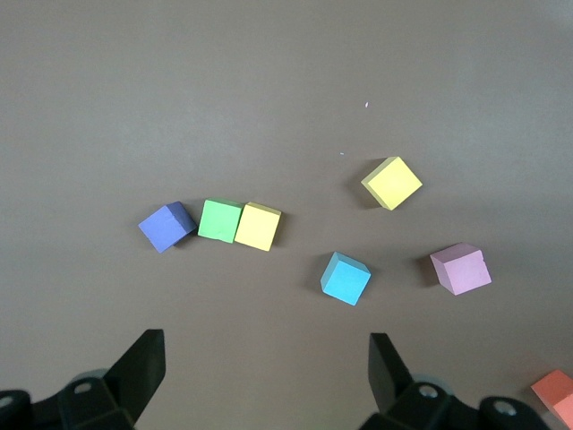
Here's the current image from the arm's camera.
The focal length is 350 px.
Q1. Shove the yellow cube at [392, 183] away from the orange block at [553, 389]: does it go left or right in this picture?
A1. left

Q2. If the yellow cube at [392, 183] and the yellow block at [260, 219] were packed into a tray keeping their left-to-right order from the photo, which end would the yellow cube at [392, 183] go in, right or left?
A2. right

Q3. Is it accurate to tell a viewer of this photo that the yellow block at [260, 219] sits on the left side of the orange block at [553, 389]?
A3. yes

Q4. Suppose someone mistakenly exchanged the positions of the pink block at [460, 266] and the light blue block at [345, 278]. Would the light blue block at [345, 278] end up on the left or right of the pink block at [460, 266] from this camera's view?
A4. right

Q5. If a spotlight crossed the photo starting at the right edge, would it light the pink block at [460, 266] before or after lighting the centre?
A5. before

